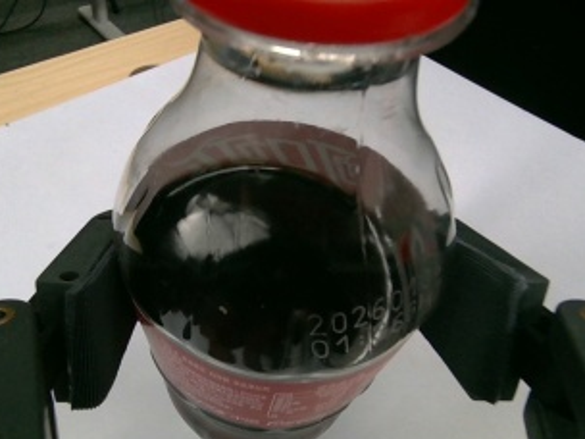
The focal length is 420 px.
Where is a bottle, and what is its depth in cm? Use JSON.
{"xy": [283, 208], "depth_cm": 6.4}
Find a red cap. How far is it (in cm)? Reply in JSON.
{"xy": [320, 22], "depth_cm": 4.7}
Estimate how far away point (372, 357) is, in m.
0.07
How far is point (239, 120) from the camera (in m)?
0.06
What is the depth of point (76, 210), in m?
0.27
